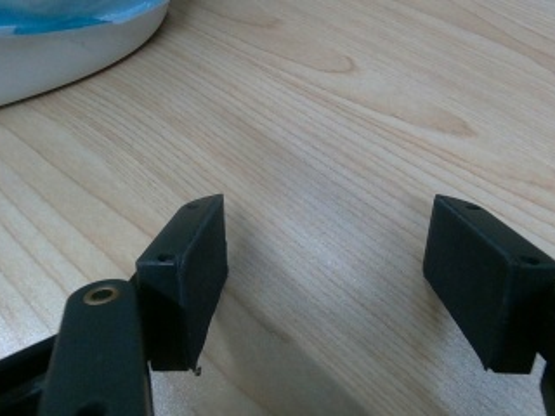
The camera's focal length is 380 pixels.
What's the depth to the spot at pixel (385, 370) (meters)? 0.098 meters
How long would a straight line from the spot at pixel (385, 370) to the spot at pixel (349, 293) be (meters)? 0.022 meters
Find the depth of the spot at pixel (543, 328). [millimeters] 66 millimeters
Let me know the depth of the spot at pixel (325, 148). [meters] 0.134 meters
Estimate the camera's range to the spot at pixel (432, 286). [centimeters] 10.4 centimeters
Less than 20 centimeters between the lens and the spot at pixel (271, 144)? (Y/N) Y
